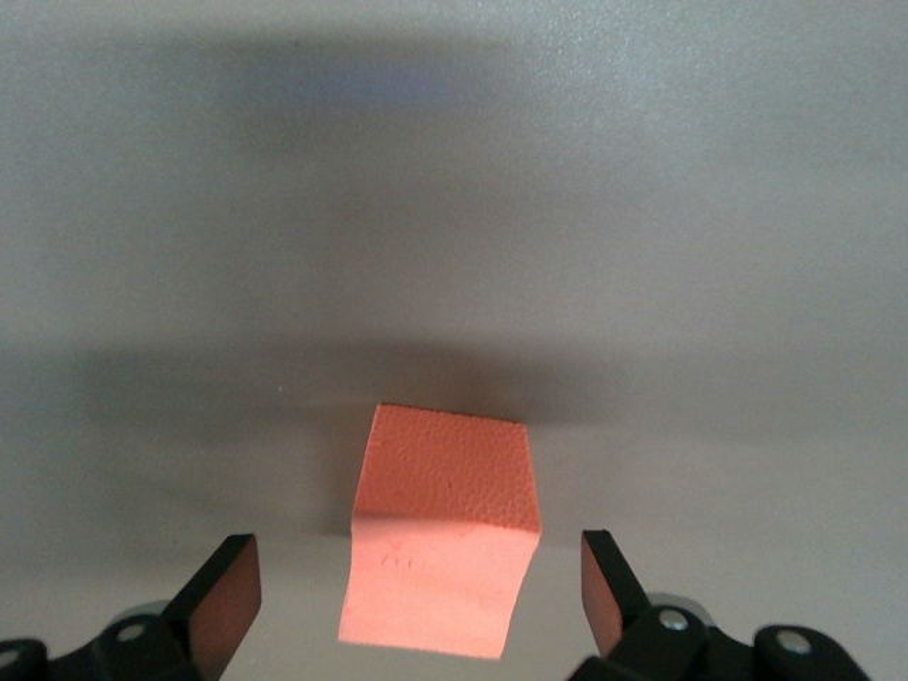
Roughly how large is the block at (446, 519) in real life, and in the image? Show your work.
True size ≈ 8.4 cm
Opposite edges: (432, 650), (459, 415)
Size in the image = √((459 - 432)² + (650 - 415)²) = 237 px
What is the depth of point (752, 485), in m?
0.242
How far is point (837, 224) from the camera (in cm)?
19.1
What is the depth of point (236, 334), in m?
0.212
